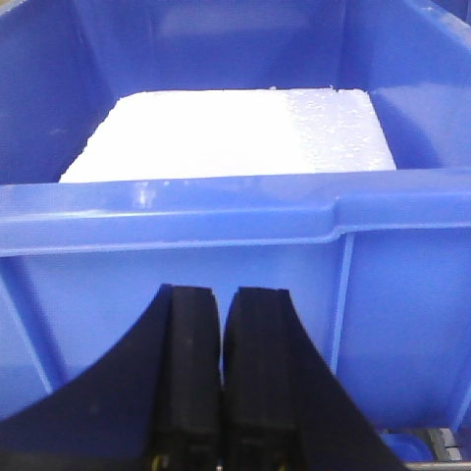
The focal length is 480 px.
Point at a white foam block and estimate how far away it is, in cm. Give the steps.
Location: (231, 132)
Opposite edges: (90, 137), (380, 126)
Span in the image = √((380 − 90)² + (137 − 126)²) = 290 px
Actual span ≈ 26.3 cm
Distance from the camera = focal length × actual span ÷ span in the image = 480 × 26.3 ÷ 290 = 43.5 cm
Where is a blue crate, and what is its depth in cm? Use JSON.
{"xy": [202, 226], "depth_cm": 16.2}
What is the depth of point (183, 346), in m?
0.092
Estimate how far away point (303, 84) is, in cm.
60.1
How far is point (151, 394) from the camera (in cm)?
7.4
